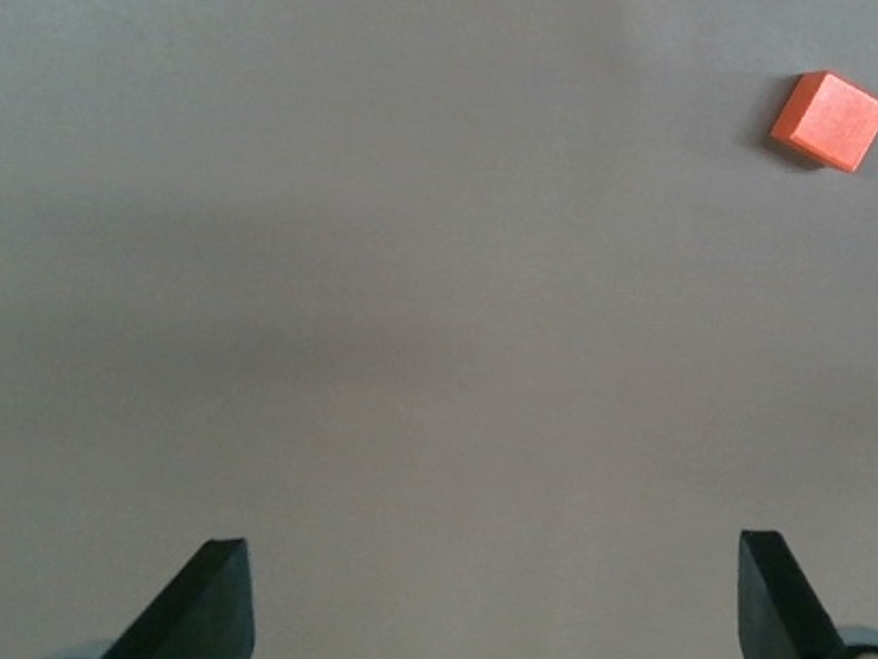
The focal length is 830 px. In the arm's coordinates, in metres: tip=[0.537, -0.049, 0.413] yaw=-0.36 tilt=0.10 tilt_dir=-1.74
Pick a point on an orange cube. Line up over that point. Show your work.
Orange cube: at (832, 120)
Where the gripper would land: (525, 216)
Error right in the picture ≈ 0.196 m
Error up in the picture ≈ 0.064 m
Picture right, in the arm's axes = (cos(yaw), sin(yaw)) = (cos(-0.36), sin(-0.36)) = (0.936, -0.352)
Picture up, in the arm's axes = (-sin(yaw), cos(yaw)) = (0.352, 0.936)
Move = error right × picture right + error up × picture up = 0.196 × (0.936, -0.352) + 0.064 × (0.352, 0.936) = (0.206, -0.009) m
Goal = tip + move = (0.537, -0.049) + (0.206, -0.009) = (0.743, -0.058) m
Distance to move = √(0.206² + (-0.009)²) = 0.206 m
Lined up before moving (within 0.02 m)? 0.206 ≥ 0.02, so no
